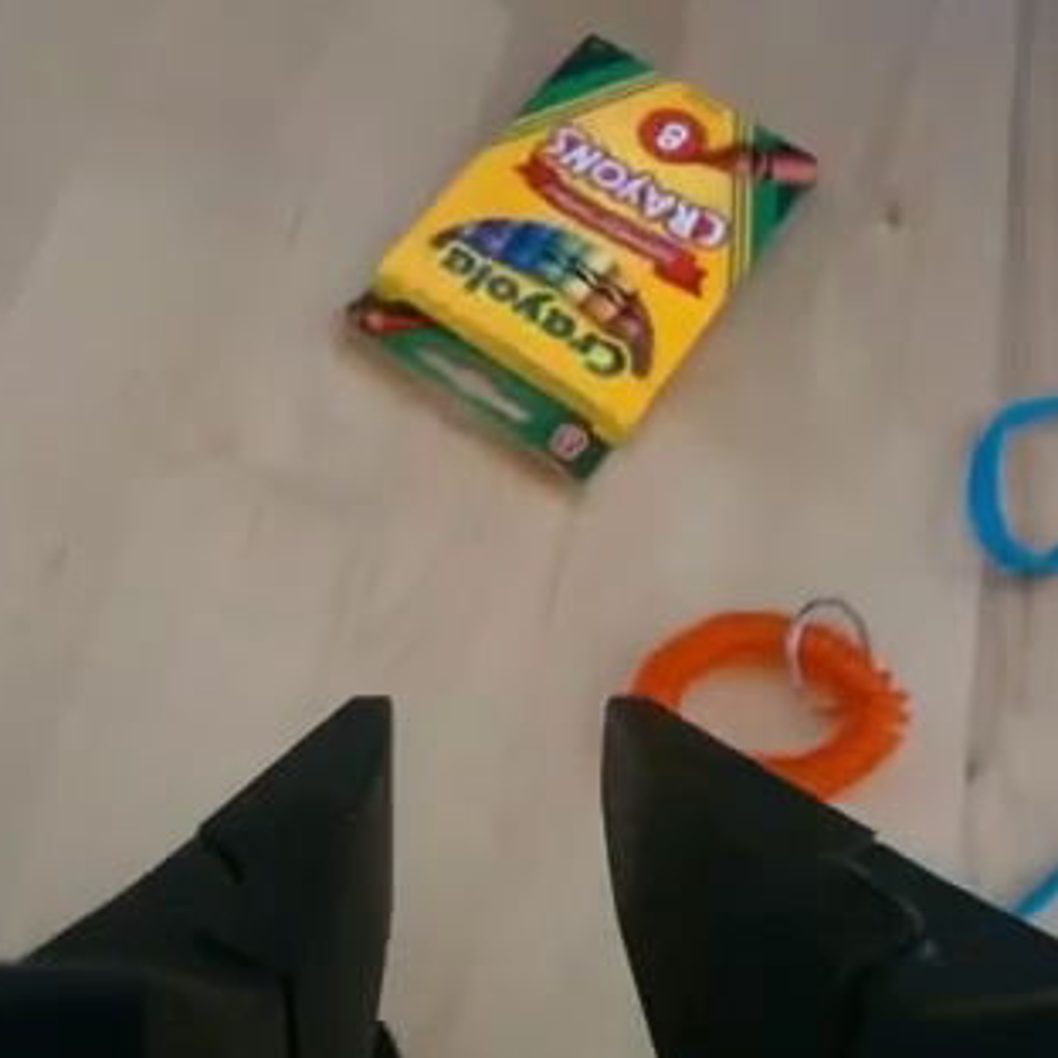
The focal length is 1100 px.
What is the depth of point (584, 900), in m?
0.217
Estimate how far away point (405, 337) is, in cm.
26.0
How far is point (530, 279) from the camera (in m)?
0.260
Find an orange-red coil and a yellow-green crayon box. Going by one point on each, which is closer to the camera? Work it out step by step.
Orange-red coil: at (771, 690), depth ≈ 23.6 cm
Yellow-green crayon box: at (581, 249), depth ≈ 26.4 cm
Compare the depths: 23.6 < 26.4
Answer: orange-red coil
